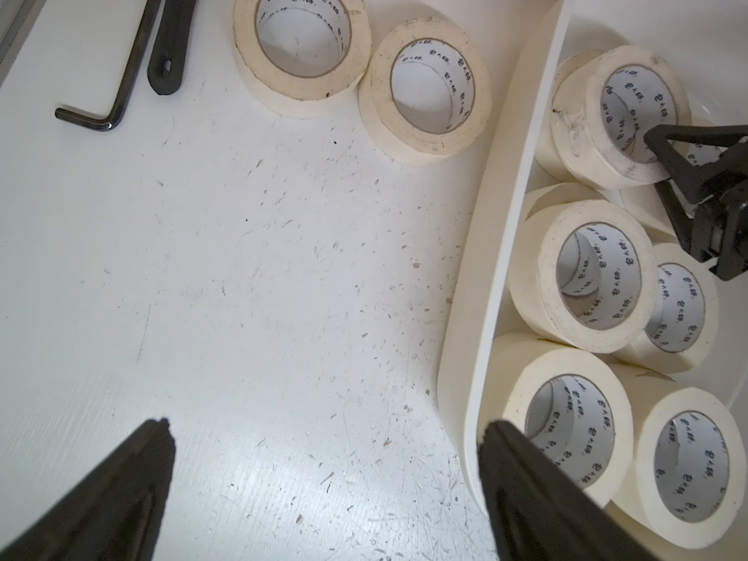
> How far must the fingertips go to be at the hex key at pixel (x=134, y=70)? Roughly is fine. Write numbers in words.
Thirty-one centimetres
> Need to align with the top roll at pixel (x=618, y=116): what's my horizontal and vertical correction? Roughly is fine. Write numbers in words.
Twenty-eight centimetres to the right, two centimetres up
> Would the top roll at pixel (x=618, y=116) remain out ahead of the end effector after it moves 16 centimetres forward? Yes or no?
Yes
